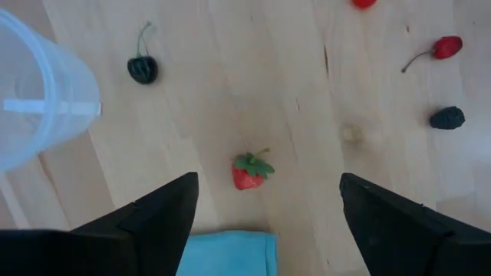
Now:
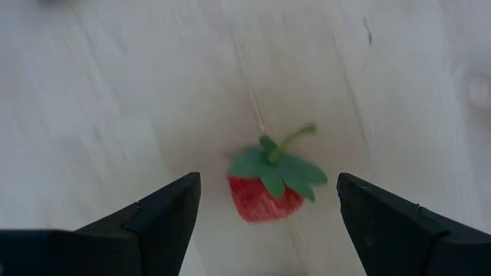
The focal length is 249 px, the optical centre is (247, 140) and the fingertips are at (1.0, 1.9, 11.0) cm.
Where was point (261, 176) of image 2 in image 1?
[246, 169]
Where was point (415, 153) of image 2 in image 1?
[317, 160]
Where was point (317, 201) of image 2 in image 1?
[271, 180]
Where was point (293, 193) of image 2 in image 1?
[259, 176]
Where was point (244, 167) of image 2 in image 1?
[239, 164]
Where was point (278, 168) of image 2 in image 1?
[254, 165]
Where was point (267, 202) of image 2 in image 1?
[249, 180]
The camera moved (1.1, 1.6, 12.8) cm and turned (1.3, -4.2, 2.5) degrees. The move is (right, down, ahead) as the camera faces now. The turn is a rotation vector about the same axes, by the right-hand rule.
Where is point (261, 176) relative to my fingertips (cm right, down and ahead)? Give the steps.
Same point in image 1: (246, 169)
Lens distortion: small
Without the rotation = (246, 169) rotated by (-1.3, 4.2, -2.5) degrees = (266, 174)
Parallax in x = 266 - 261 = 5 px, too small to triangulate
Depth ≈ 9.9 cm
Right of the camera = (x - centre x) · depth / focal length = (261 - 247) · 9.9 / 249 = 0.6 cm
Down from the camera = (y - centre y) · depth / focal length = (176 - 140) · 9.9 / 249 = 1.4 cm
From the fingertips = (right, down, depth) - fingertips = (0.6, 1.4, 9.9) - (1.0, 1.9, 11.0) = (-0.4, -0.5, -1.1) cm
Would closing now pinch that exact spot? yes
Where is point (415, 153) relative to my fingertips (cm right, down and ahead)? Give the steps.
Same point in image 1: (317, 160)
Lens distortion: small
Without the rotation = (317, 160) rotated by (-1.3, 4.2, -2.5) degrees = (338, 163)
Parallax in x = 338 - 415 = -77 px
Pixels from centre = 338 - 247 = 91 px
Depth = (focal length · move right - pixels from centre · move ahead) / parallax = (249 · 1.1 - 91 · 12.8) / (-77) = (273.9 - 1164.8) / (-77) = -890.9 / (-77) = 11.6 cm
Right of the camera = (x - centre x) · depth / focal length = (415 - 247) · 11.6 / 249 = 7.8 cm
Down from the camera = (y - centre y) · depth / focal length = (153 - 140) · 11.6 / 249 = 0.6 cm
From the fingertips = (right, down, depth) - fingertips = (7.8, 0.6, 11.6) - (1.0, 1.9, 11.0) = (6.8, -1.3, 0.6) cm
Would closing now pinch that exact spot? no
